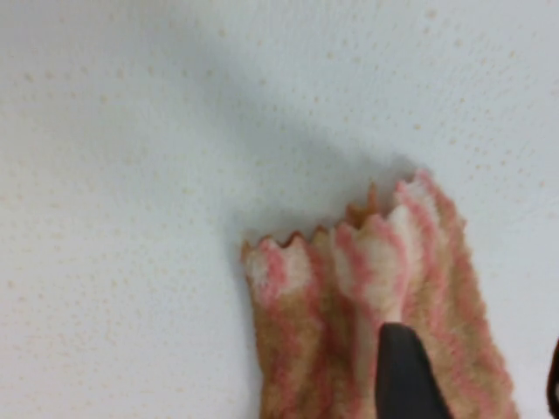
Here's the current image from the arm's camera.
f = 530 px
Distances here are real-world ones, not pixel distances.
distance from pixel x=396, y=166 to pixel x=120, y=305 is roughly 13.5 centimeters
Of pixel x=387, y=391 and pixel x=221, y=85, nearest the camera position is pixel x=387, y=391.
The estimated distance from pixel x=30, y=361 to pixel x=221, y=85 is 14.0 centimeters.
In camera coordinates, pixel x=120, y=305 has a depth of 22.3 centimeters.
